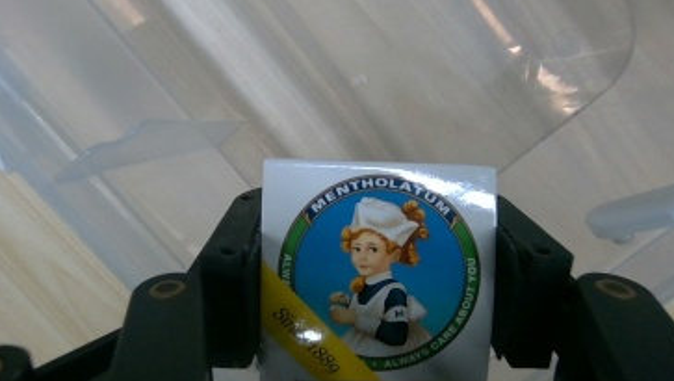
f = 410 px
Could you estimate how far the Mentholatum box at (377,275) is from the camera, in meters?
0.081 m
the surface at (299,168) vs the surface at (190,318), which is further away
The surface at (299,168)
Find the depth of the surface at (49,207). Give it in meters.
0.187 m
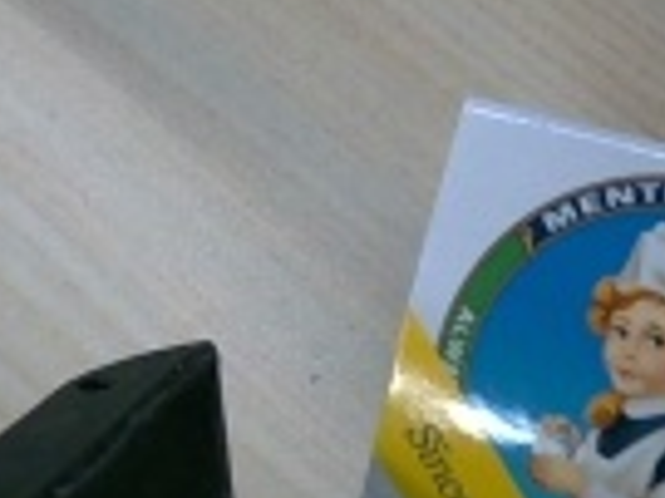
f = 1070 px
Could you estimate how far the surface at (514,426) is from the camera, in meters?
0.089 m
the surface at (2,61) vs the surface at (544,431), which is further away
The surface at (2,61)
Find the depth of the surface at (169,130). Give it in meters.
0.171 m
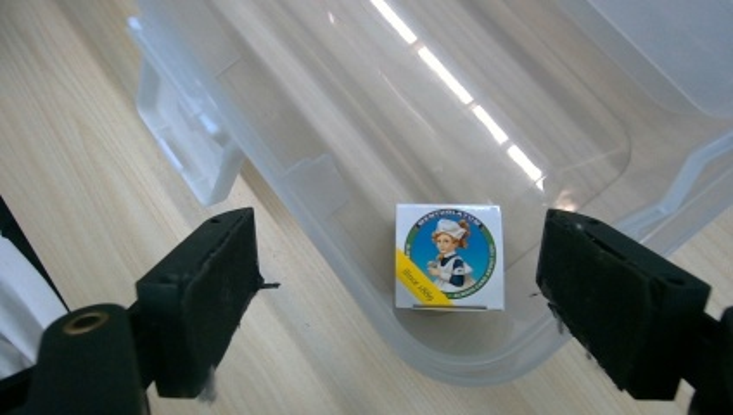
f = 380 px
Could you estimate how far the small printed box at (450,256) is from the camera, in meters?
0.159 m
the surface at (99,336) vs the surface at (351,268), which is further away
The surface at (351,268)
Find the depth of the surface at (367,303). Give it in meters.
0.223 m
